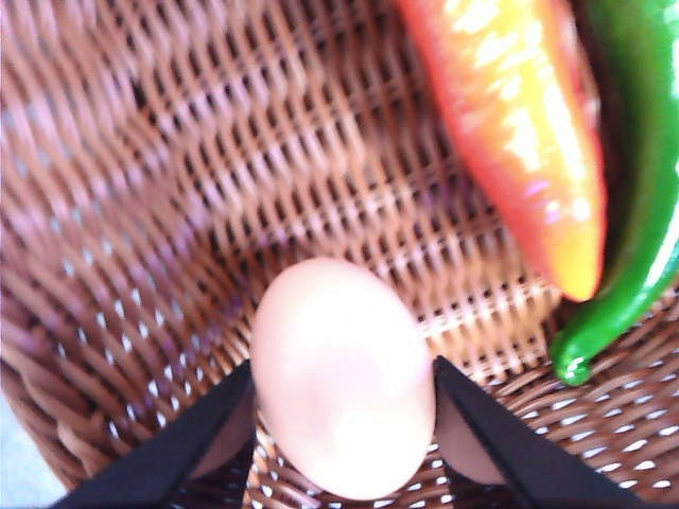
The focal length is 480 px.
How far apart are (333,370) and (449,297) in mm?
56

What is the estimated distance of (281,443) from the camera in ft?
0.349

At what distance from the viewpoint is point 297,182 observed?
13.2 cm

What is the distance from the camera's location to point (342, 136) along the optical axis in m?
0.129

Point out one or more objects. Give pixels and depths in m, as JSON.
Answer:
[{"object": "basket", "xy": [213, 191], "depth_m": 0.133}, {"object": "orange pepper", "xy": [514, 127], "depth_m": 0.103}]

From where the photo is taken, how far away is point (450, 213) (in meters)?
0.135

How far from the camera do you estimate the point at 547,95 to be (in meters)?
0.101

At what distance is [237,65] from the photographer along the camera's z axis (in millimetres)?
123

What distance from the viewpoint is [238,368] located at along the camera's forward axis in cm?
11.7

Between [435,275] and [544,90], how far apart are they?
5.9 cm

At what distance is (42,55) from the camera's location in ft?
0.346

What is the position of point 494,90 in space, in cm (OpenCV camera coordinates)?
(2.9, -3.4, 10.0)

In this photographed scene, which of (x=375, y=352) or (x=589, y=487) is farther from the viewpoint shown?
(x=375, y=352)

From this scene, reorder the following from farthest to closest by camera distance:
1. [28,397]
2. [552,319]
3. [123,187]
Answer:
[552,319]
[123,187]
[28,397]

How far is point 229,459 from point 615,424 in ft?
0.340

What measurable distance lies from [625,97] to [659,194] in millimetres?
24

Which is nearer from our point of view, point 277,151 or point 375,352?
point 375,352

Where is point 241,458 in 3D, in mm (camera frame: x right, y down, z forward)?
(-24, 44, 103)
